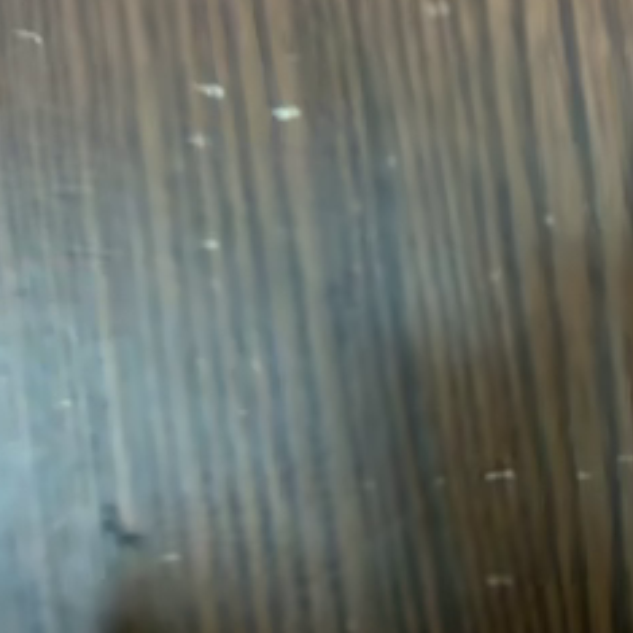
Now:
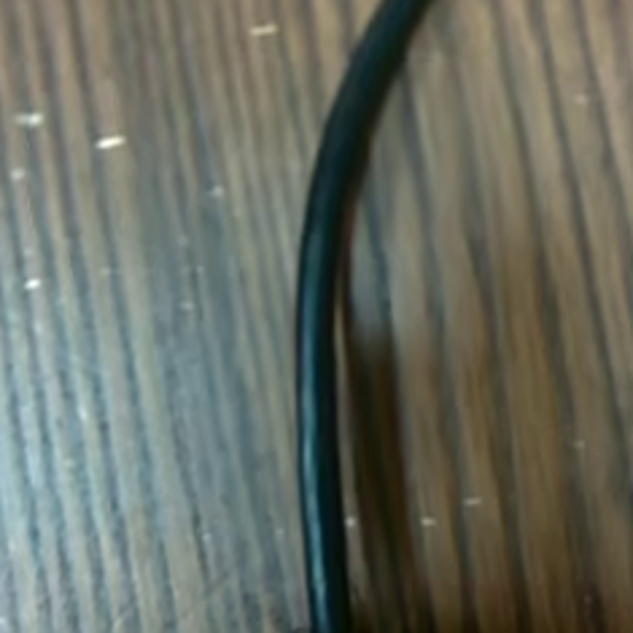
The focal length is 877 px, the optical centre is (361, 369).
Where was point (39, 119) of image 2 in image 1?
[221, 90]
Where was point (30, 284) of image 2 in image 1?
[209, 244]
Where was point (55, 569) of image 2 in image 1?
[225, 510]
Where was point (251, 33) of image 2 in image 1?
[426, 12]
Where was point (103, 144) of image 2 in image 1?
[281, 114]
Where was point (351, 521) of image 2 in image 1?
[508, 473]
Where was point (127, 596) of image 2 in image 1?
[294, 537]
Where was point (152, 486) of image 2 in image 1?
[320, 434]
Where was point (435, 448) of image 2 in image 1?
[591, 406]
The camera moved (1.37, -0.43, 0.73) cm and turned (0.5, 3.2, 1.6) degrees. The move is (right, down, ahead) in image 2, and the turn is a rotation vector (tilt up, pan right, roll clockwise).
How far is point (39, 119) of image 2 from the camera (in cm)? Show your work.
Match in image 1: (221, 90)
Lens distortion: small
Without the rotation = (221, 90) rotated by (-0.5, -3.2, -1.6) degrees = (163, 100)
Shift in x = 163 - 39 = 124 px
Pixels from centre = 163 - 361 = -198 px
Depth = (focal length * move right - pixels from centre * move ahead) / shift = (877 * 1.37 - (-198) * 0.73) / 124 = (1201.49 - (-144.54)) / 124 = 1346.03 / 124 = 10.9 cm
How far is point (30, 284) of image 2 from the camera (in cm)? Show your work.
Match in image 1: (209, 244)
Lens distortion: small
Without the rotation = (209, 244) rotated by (-0.5, -3.2, -1.6) degrees = (155, 255)
Shift in x = 155 - 30 = 125 px
Pixels from centre = 155 - 361 = -206 px
Depth = (focal length * move right - pixels from centre * move ahead) / shift = (877 * 1.37 - (-206) * 0.73) / 125 = (1201.49 - (-150.38)) / 125 = 1351.87 / 125 = 10.8 cm
